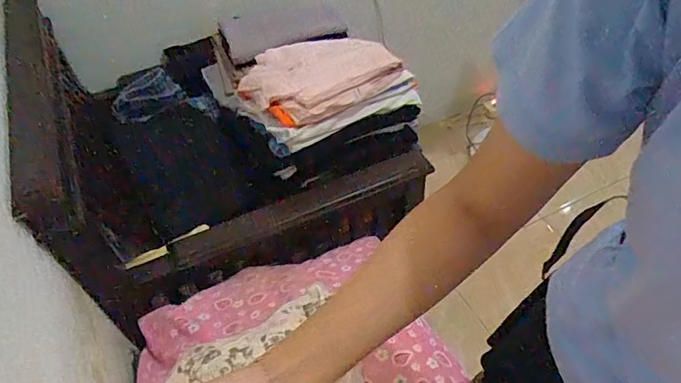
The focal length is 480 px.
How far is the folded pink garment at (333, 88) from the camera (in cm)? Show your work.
Edges: (242, 102), (399, 58)
Real size ≈ 31.9 cm
Apparent size = √((399 - 242)² + (102 - 58)²) = 163 px
Depth = focal length × real size / apparent size = 480 × 31.9 / 163 = 93.9 cm
